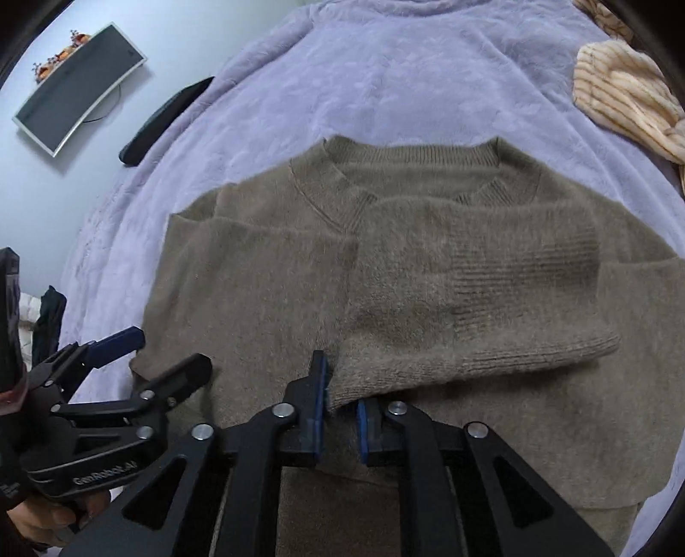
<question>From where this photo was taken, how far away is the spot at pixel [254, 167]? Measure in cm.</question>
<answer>21.9 centimeters</answer>
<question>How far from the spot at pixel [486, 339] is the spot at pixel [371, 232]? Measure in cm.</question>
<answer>7.7 centimeters</answer>
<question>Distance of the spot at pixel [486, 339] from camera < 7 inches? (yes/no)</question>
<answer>yes</answer>
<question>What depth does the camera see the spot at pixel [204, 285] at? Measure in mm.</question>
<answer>176 millimeters</answer>
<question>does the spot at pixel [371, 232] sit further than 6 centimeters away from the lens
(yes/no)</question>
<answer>yes</answer>
